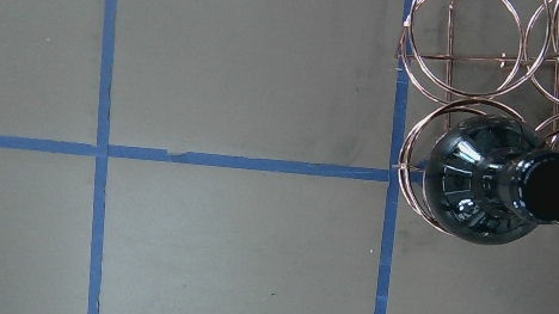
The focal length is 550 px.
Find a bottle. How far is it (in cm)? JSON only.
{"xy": [495, 184], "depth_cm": 25.4}
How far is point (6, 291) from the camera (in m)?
0.472
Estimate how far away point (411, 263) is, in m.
0.465
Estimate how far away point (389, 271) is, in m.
0.466
